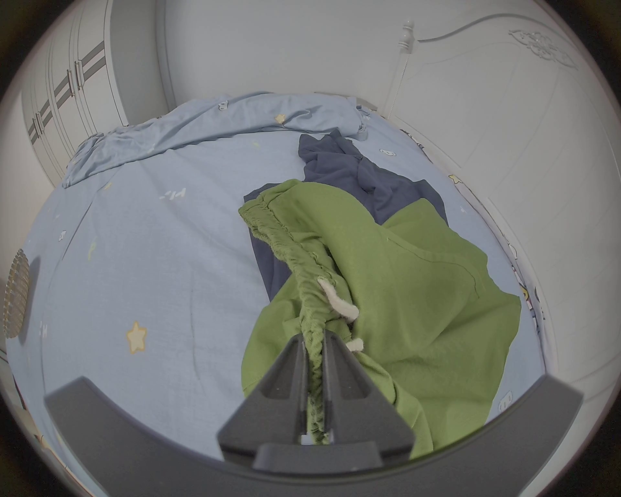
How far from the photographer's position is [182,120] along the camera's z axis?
35.0cm

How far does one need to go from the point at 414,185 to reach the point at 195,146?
54.0 cm

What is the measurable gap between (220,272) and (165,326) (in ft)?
0.296

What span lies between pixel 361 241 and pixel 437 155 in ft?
2.059

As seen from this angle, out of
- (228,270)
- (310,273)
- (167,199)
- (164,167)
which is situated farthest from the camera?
(164,167)

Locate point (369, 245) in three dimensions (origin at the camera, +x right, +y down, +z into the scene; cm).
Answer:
(4.8, -0.3, 13.1)

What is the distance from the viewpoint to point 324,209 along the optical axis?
14.0 centimetres

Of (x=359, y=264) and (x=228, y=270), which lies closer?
(x=359, y=264)

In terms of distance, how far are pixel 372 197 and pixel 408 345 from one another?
0.215 m

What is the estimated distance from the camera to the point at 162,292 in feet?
0.510

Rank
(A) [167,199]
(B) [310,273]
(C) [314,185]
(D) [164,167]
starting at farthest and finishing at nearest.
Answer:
(D) [164,167]
(A) [167,199]
(C) [314,185]
(B) [310,273]

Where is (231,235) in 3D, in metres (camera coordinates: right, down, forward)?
(-0.105, -0.017, 0.210)

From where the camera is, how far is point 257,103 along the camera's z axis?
40.0 centimetres

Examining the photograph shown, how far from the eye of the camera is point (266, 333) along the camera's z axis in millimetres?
117

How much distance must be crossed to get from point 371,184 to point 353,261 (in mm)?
190

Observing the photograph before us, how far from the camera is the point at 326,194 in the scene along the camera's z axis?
0.491 feet

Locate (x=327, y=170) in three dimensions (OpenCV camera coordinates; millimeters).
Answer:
(30, -134, 269)

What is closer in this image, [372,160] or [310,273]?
[310,273]

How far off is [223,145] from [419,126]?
731mm

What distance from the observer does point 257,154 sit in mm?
331

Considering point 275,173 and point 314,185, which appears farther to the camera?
point 275,173

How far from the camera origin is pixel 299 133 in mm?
419

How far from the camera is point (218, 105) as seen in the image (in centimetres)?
37.7
